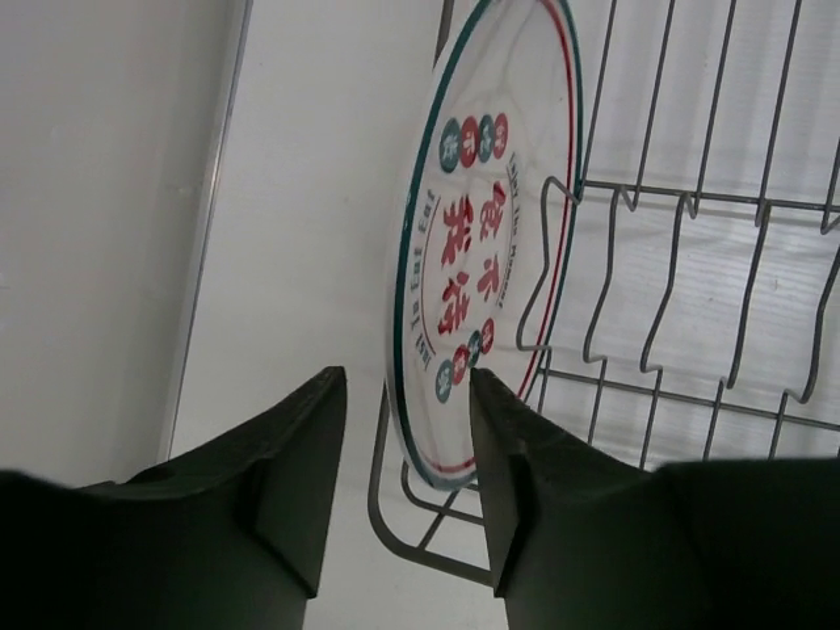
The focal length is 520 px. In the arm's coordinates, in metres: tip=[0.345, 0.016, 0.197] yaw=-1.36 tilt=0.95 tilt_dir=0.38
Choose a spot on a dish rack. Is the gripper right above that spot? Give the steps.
Dish rack: pixel (797, 425)
Spot straight below the gripper: (439, 369)
Gap right in the picture ≈ 0.173 m
Gap up in the picture ≈ -0.038 m
Picture right, in the arm's axes = (cos(yaw), sin(yaw)) = (cos(-1.36), sin(-1.36)) = (0.209, -0.978)
Picture up, in the arm's axes = (-sin(yaw), cos(yaw)) = (0.978, 0.209)
Move = gap right * picture right + gap up * picture up = 0.173 * (0.209, -0.978) + (-0.038) * (0.978, 0.209) = (-0.001, -0.177) m
New position = tip + move = (0.345, 0.016) + (-0.001, -0.177) = (0.344, -0.161) m
Length of the move = sqrt((-0.001)^2 + (-0.177)^2) = 0.177 m
Lined up (within 0.02 m)? 0.177 >= 0.02, so no
